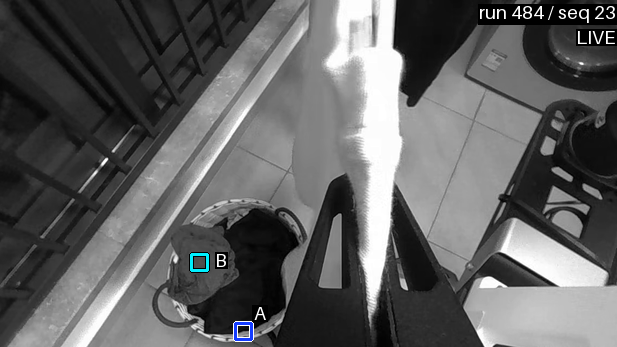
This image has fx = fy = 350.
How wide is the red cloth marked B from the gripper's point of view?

17.0 cm.

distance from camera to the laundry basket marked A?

90.4 cm.

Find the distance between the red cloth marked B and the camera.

88.4 cm.

